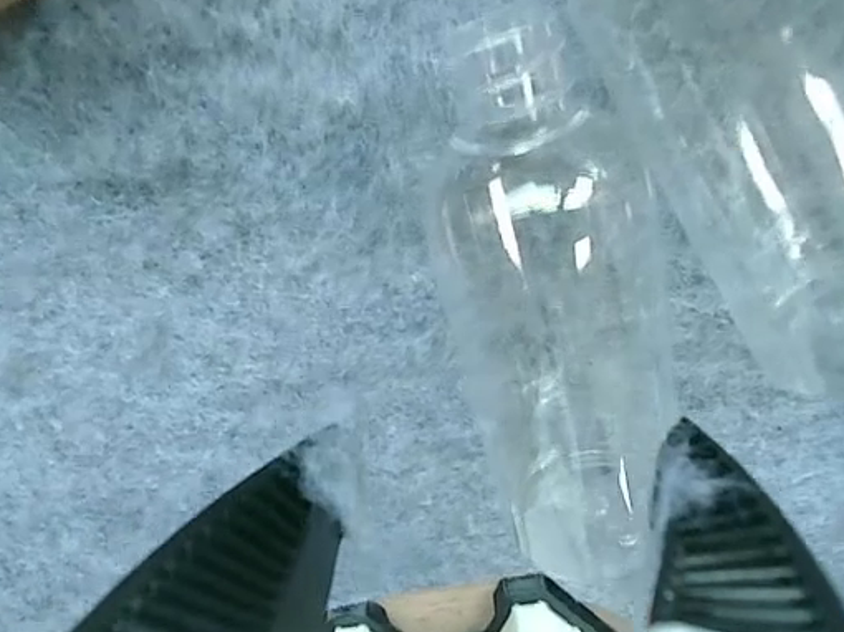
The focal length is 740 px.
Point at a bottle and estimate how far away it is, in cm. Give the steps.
Position in the image: (541, 225)
Edges: (450, 325), (664, 294)
Size in the image = √((664 − 450)² + (325 − 294)²) = 216 px
True size ≈ 4.8 cm
Distance from the camera = focal length × true size ÷ size in the image = 740 × 4.8 ÷ 216 = 16.4 cm
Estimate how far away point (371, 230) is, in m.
0.159
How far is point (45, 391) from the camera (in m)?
0.185
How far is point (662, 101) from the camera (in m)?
0.143
